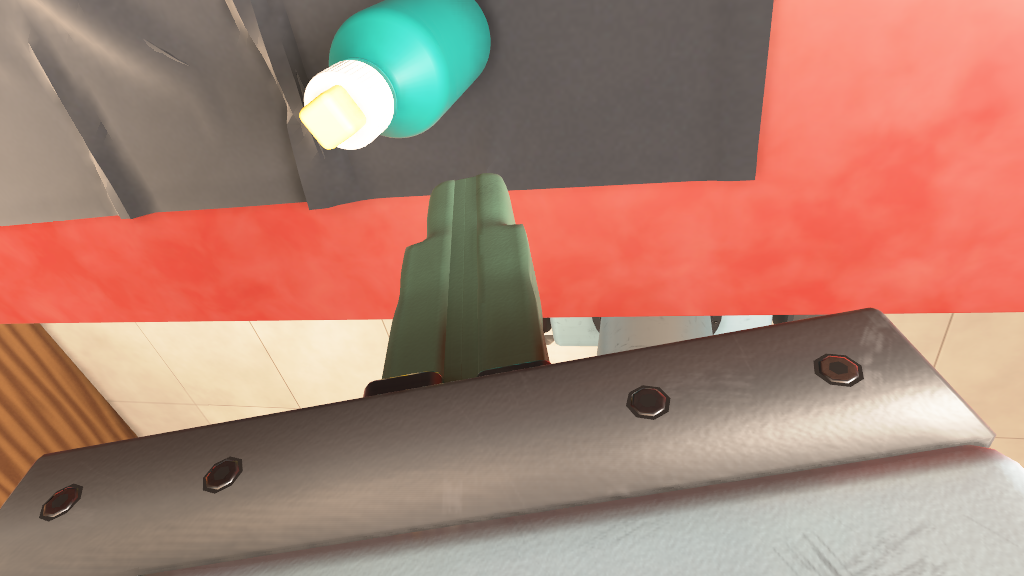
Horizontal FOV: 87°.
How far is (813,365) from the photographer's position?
0.060 meters

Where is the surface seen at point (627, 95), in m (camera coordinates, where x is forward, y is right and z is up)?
(0.281, 0.060, 0.100)

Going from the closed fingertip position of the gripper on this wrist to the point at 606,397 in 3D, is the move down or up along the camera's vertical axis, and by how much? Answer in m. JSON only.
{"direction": "down", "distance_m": 0.035}

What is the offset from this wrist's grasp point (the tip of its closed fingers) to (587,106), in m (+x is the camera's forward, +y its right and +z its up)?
(0.138, 0.051, 0.075)

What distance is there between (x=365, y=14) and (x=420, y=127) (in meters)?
0.046

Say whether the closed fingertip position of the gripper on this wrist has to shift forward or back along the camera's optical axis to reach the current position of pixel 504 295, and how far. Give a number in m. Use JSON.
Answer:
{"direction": "back", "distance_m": 0.051}

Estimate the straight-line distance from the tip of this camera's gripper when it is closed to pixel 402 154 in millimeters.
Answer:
196

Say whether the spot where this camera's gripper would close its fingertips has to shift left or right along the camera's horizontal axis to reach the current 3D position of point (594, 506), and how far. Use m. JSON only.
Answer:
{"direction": "right", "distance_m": 0.019}

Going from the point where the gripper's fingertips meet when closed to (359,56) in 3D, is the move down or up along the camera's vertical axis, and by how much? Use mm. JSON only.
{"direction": "up", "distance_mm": 65}

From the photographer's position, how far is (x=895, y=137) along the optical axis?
0.267 m

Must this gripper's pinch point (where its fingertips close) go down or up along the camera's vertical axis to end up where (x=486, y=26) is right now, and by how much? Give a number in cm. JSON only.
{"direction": "up", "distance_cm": 10.8}

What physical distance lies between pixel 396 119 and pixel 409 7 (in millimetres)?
45

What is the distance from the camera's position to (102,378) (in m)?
2.001

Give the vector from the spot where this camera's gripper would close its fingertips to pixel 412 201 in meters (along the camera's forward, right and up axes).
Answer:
(0.198, -0.054, 0.034)

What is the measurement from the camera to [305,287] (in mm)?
416

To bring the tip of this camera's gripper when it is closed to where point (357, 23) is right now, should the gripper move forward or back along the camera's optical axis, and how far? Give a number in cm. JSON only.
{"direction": "forward", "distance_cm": 5.6}

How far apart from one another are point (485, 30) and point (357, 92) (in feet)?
0.362

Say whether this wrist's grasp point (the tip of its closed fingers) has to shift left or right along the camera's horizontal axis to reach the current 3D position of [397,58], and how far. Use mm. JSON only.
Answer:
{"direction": "left", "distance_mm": 33}

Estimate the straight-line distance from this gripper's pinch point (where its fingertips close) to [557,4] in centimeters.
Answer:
16.4

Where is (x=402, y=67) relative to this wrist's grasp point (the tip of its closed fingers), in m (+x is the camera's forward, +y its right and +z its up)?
(0.054, -0.031, 0.062)
